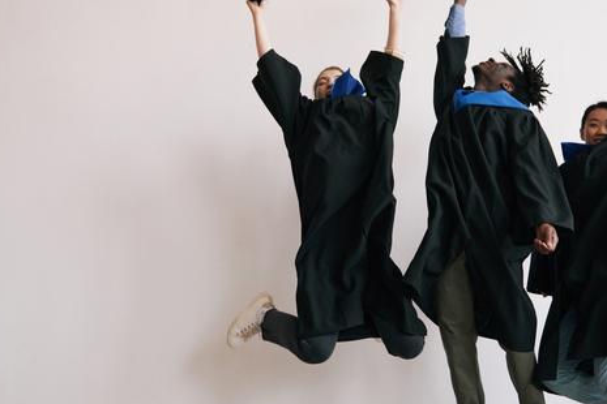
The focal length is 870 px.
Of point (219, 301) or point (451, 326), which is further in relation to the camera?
point (219, 301)

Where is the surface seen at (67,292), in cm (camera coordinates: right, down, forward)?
(-93, 36, 349)

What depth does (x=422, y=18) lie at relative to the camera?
139 inches

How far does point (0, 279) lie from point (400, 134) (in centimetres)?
169

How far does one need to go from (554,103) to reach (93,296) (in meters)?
2.00

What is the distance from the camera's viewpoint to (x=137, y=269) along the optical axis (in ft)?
11.4

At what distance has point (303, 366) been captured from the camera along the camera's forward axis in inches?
133

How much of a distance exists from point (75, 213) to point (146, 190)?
301 mm

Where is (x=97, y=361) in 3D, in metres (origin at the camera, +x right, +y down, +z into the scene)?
(-0.80, 0.62, 3.43)

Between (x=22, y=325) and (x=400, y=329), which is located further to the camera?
(x=22, y=325)

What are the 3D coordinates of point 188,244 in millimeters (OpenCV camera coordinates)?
(-453, 168, 3479)

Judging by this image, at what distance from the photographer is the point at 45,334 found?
11.4 ft

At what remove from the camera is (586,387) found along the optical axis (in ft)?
8.59

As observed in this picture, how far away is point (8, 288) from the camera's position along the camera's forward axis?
354 cm

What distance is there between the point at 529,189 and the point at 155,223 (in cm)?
157

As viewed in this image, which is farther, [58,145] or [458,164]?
[58,145]

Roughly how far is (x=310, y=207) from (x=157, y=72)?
3.72ft

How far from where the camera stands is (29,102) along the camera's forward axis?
368cm

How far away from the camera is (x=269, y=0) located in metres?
3.59

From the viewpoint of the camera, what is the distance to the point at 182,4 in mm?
3633

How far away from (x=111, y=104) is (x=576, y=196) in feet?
6.29
